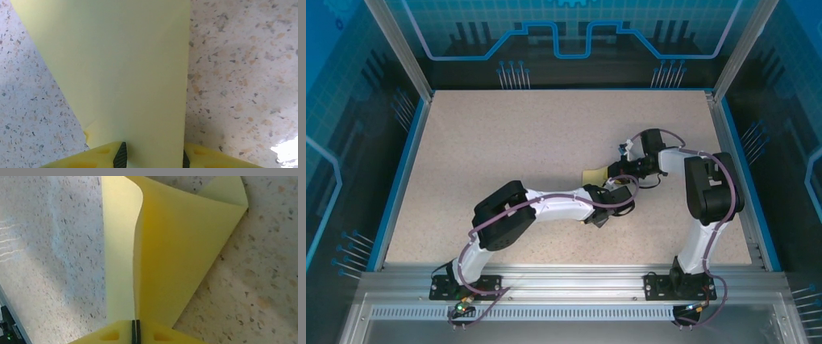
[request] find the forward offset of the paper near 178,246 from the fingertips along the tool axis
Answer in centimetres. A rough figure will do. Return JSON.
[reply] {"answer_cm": 2}
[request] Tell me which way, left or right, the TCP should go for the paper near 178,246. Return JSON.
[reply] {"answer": "right"}
